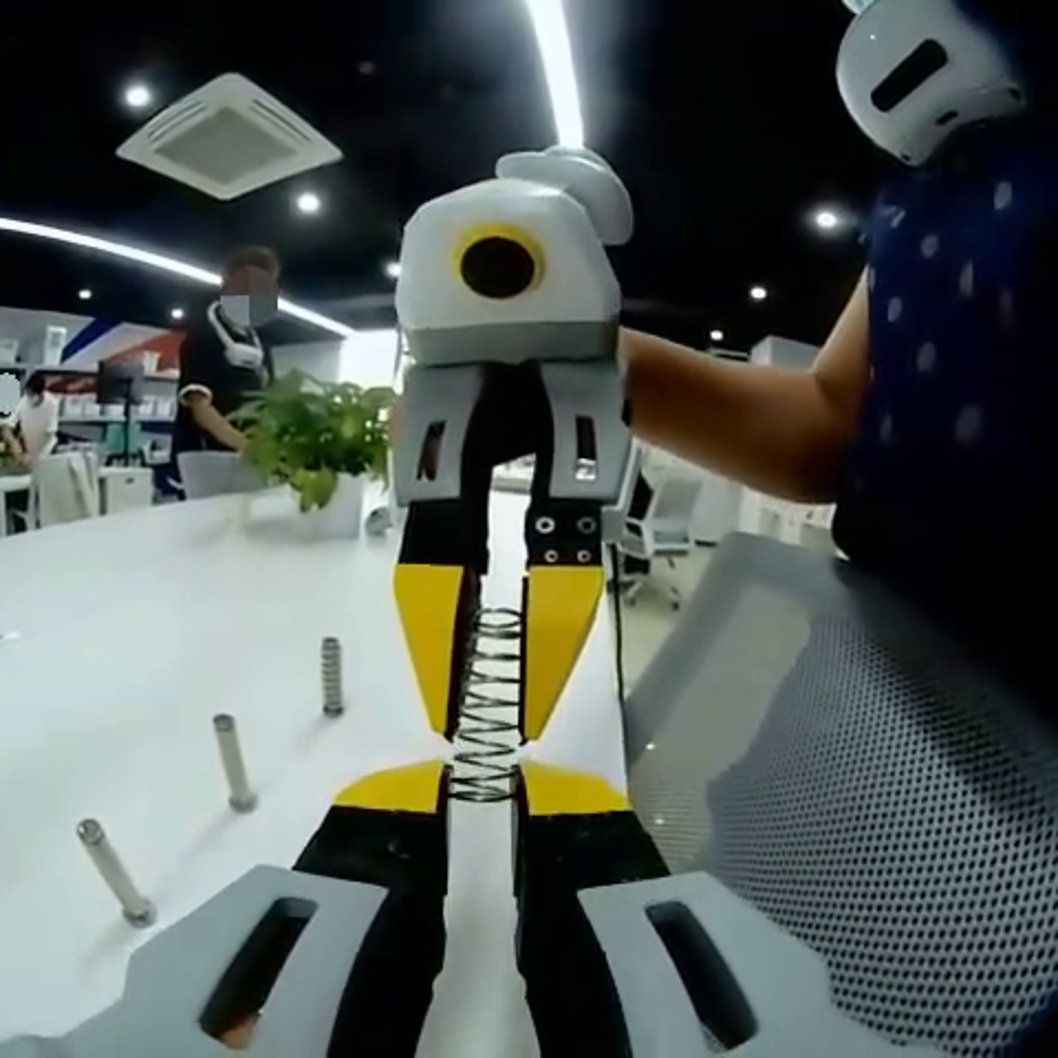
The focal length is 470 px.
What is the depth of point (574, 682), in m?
0.40
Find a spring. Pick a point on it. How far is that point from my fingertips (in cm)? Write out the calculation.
Where the fingertips would meet: at (507, 764), depth ≈ 11.6 cm
Spring: at (488, 726), depth ≈ 11.5 cm
Forward = object depth - fingertip depth = 11.5 - 11.6 = -0.1 cm
Right of the fingertips ≈ -0.5 cm
Down from the fingertips ≈ -1.2 cm
Distance = √(forward² + right² + down²) = √((-0.1)² + (-0.5)² + (-1.2)²) = 1.3 cm
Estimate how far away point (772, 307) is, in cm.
349.4
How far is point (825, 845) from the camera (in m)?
0.12
